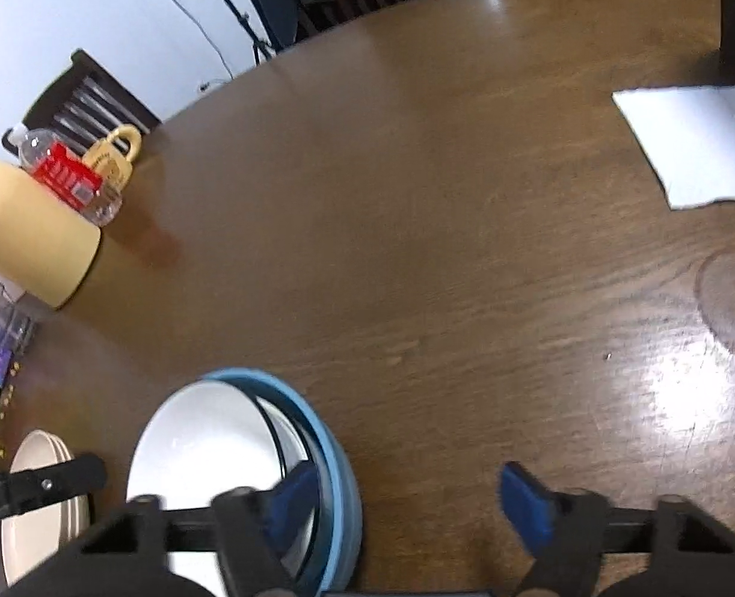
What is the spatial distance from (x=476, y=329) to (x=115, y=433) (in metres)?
0.342

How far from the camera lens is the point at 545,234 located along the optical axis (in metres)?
0.272

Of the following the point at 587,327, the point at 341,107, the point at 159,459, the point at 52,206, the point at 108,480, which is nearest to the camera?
the point at 159,459

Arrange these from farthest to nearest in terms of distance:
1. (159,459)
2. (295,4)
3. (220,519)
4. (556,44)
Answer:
(295,4) → (556,44) → (159,459) → (220,519)

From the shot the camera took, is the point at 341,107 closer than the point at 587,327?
No

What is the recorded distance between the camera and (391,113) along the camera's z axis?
0.410 m

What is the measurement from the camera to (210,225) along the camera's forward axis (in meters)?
0.447

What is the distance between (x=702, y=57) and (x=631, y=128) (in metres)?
0.160

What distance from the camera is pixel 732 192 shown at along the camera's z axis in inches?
8.85

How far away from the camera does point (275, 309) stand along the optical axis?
34.1cm

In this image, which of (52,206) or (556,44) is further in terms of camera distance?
(52,206)

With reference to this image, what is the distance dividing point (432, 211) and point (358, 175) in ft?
0.297

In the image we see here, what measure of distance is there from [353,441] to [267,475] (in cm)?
9.2

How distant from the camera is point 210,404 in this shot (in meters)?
0.204

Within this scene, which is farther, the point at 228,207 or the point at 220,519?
the point at 228,207

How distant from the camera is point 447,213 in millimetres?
315

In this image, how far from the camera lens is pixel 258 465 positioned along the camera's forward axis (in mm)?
177

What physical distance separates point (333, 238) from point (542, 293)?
0.169 metres

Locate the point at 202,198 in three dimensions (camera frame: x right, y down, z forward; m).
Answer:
(-0.191, -0.120, 0.488)

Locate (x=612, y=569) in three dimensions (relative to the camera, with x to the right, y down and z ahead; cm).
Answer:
(11.3, 12.2, 15.5)

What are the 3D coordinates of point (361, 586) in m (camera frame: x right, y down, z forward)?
(-0.007, 0.157, 0.210)

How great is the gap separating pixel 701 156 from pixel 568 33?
8.89 inches

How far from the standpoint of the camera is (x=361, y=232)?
0.342 metres
